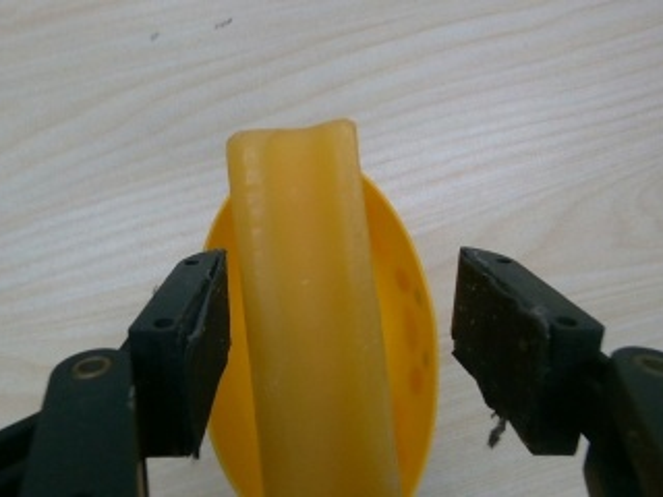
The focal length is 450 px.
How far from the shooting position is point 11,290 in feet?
0.608

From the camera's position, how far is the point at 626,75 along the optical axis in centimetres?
23.5

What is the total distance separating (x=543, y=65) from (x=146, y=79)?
195mm

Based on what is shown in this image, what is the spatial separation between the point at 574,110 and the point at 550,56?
30mm

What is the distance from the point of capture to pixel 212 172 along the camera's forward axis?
0.666ft

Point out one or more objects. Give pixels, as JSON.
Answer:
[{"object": "orange scoop", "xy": [324, 342]}]

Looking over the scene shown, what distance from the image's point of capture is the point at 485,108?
0.223 metres

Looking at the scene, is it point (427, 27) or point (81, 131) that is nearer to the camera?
point (81, 131)

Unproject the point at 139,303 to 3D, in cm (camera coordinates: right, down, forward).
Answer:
(-8.3, 2.4, 19.1)

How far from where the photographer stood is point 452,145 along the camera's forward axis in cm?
21.8

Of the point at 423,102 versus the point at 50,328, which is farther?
the point at 423,102

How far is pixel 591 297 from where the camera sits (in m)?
0.215

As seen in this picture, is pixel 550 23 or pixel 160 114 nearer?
pixel 160 114

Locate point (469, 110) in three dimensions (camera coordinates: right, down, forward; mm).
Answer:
(66, -67, 222)

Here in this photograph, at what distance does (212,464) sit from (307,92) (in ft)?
0.564

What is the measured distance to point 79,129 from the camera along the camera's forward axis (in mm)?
199

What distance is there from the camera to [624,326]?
215mm

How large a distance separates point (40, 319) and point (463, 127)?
21.1cm
